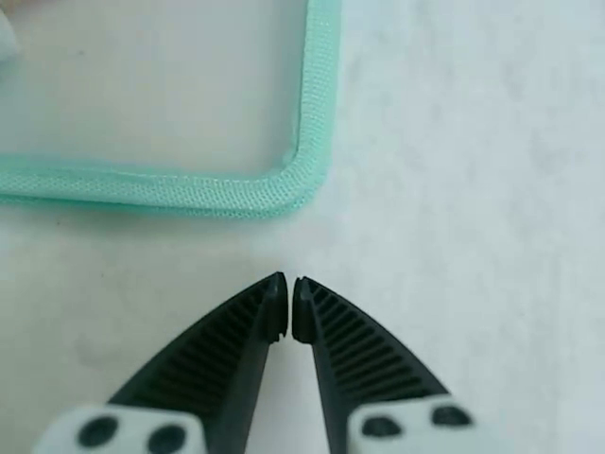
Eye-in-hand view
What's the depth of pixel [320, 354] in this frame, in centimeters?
10.4 cm
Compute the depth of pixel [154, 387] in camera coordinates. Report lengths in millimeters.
88 mm
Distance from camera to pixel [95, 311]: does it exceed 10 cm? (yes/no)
Yes
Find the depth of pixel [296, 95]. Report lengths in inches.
7.0 in
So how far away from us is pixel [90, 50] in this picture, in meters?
0.179 m
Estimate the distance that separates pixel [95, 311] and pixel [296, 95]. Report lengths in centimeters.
11.7 cm
